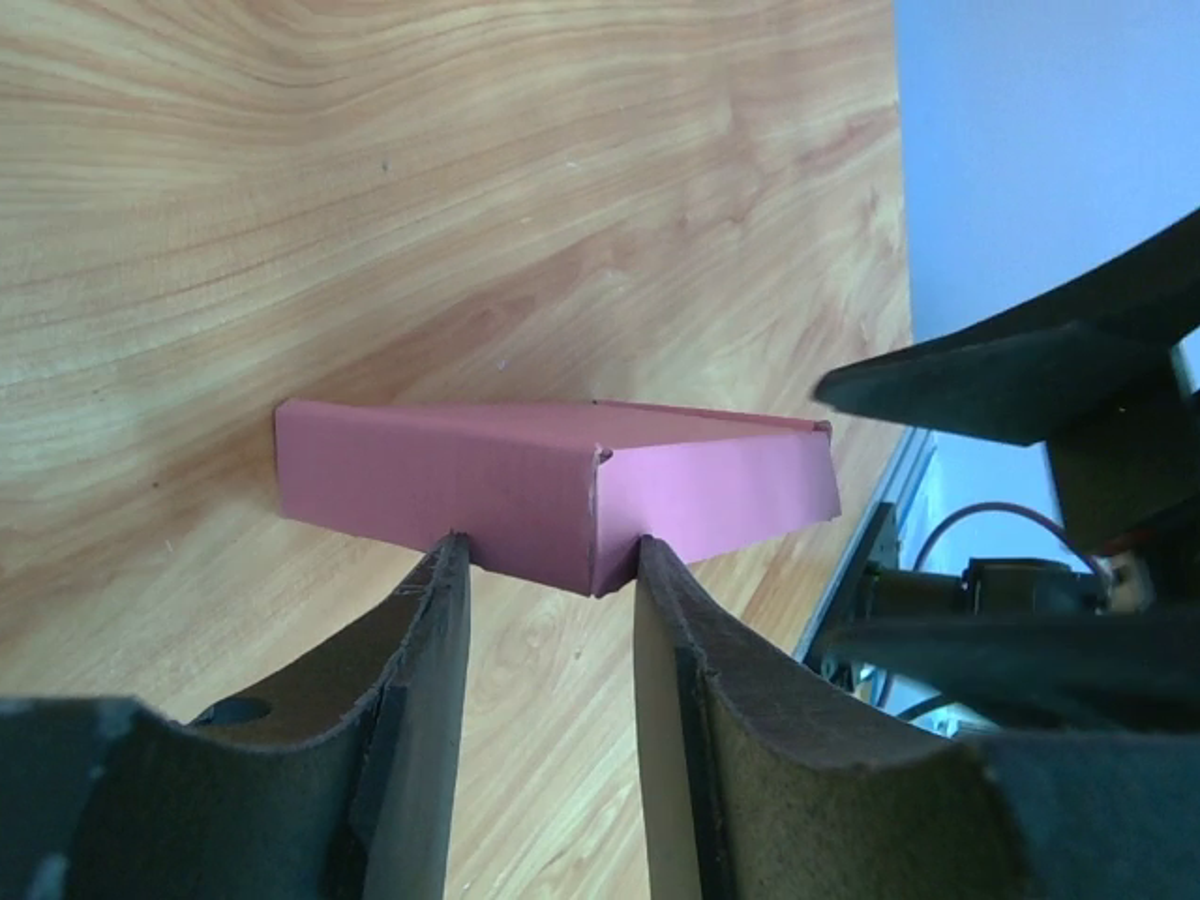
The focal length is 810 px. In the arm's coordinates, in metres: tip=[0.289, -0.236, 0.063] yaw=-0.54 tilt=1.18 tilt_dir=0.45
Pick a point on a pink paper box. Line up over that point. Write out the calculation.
Pink paper box: at (561, 479)
Where the gripper would land: (330, 529)
Error right in the picture ≈ -0.010 m (measured in the arm's xy plane; from this camera angle, the point appears right of the landing spot)
Error up in the picture ≈ 0.014 m
Picture right, in the arm's axes = (cos(yaw), sin(yaw)) = (cos(-0.54), sin(-0.54)) = (0.858, -0.514)
Picture up, in the arm's axes = (-sin(yaw), cos(yaw)) = (0.514, 0.858)
Move = error right × picture right + error up × picture up = -0.010 × (0.858, -0.514) + 0.014 × (0.514, 0.858) = (-0.001, 0.017) m
Target = tip + move = (0.289, -0.236) + (-0.001, 0.017) = (0.288, -0.219) m
Distance to move = √((-0.001)² + 0.017²) = 0.017 m
Lined up to begin with (within 0.02 m)? 0.017 < 0.02, so yes
